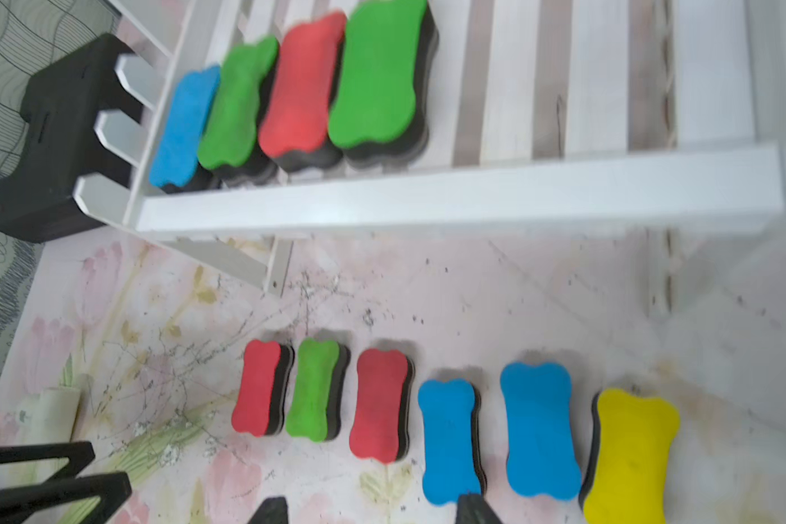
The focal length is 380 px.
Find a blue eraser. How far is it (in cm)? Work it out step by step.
Location: (449, 440)
Edge pixels: (425, 443), (478, 440)
Apparent size = √((478 - 425)² + (443 - 440)²) = 53 px
Actual size ≈ 3.3 cm
Distance from the camera = focal length × actual size / apparent size = 380 × 3.3 / 53 = 23.7 cm
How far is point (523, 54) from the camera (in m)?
0.15
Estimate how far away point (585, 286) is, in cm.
24.6
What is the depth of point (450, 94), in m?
0.16
